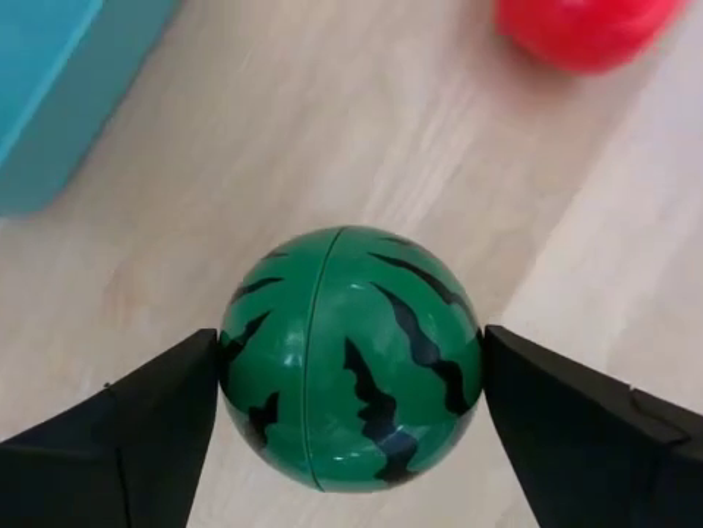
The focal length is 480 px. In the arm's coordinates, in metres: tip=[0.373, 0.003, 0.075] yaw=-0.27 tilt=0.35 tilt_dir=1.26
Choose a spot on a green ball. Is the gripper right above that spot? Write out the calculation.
Green ball: at (349, 352)
Spot straight below the gripper: (348, 348)
Offset right in the image: about -0.002 m
Offset up in the image: about 0.004 m
Image right, in the arm's axes = (cos(yaw), sin(yaw)) = (cos(-0.27), sin(-0.27)) = (0.964, -0.267)
Image up, in the arm's axes = (-sin(yaw), cos(yaw)) = (0.267, 0.964)
Move = offset right * image right + offset up * image up = -0.002 * (0.964, -0.267) + 0.004 * (0.267, 0.964) = (-0.001, 0.004) m
New position = tip + move = (0.373, 0.003) + (-0.001, 0.004) = (0.372, 0.007) m
Distance to move = sqrt((-0.001)^2 + 0.004^2) = 0.004 m
Lined up (within 0.02 m)? 0.004 < 0.02, so yes
